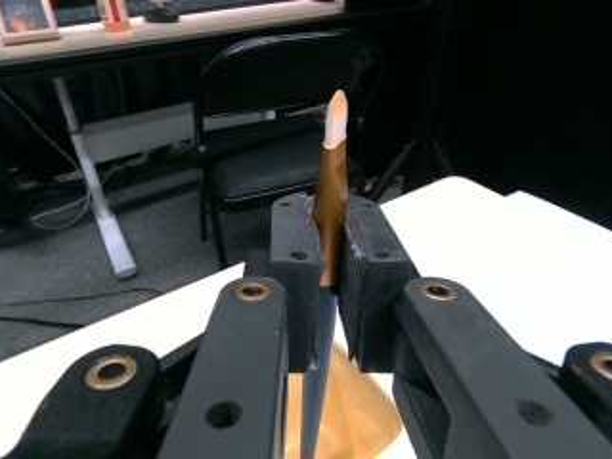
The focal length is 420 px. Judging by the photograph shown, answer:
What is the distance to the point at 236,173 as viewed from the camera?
3.465 ft

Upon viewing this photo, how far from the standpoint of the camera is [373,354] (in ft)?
0.285

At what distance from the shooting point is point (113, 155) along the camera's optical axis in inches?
59.72

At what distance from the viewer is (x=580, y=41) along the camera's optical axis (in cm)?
92.8

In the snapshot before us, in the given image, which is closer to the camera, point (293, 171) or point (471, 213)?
point (471, 213)

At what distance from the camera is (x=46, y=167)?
65.61 inches

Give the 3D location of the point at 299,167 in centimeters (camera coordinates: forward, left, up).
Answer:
(107.7, 1.8, 16.1)

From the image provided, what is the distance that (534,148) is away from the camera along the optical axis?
111.3 cm

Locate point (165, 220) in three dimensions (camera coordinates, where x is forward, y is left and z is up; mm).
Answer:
(1624, 555, 34)

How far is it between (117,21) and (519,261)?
1.013 m

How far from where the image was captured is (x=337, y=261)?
0.102 m

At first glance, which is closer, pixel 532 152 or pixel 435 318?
pixel 435 318

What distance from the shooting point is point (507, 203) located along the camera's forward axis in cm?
53.6

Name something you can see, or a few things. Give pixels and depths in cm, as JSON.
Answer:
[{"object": "pen", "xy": [331, 173], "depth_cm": 9.7}]

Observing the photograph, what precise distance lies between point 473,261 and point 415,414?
1.343 ft

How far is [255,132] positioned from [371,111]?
1.405 ft

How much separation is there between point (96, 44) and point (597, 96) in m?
1.099

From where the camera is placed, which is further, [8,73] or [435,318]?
[8,73]
